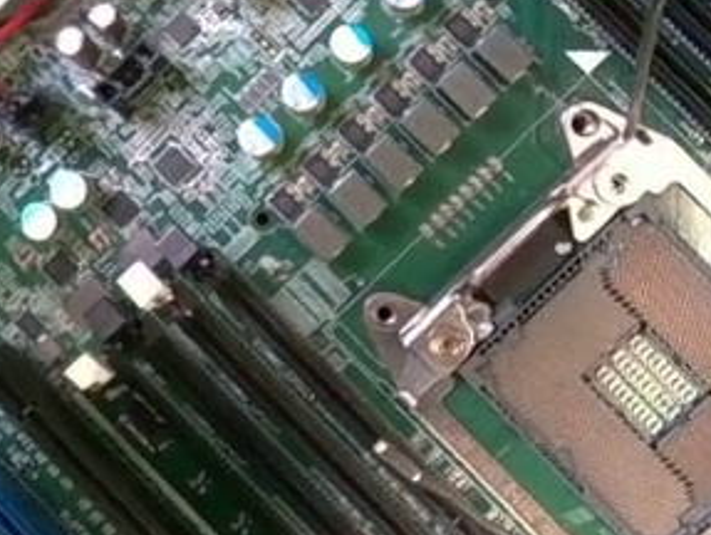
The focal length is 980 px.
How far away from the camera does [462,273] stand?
208 millimetres

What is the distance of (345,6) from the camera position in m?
0.205

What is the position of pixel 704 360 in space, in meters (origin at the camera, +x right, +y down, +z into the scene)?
(0.070, 0.019, 0.208)

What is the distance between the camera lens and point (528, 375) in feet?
0.681

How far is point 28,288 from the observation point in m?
0.208

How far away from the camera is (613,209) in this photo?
0.206 metres

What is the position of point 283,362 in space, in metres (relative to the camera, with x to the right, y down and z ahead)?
(-0.015, 0.020, 0.204)

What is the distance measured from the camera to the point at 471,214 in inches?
8.19

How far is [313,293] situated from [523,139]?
0.054 metres

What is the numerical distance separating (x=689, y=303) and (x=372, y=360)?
0.065m

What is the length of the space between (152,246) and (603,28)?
10.3cm

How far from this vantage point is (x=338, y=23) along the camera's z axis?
0.206 m

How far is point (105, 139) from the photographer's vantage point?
0.677 feet

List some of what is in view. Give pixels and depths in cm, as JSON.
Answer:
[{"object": "motherboard", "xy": [263, 144], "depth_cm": 19.8}]

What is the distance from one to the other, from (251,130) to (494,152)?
0.051 meters
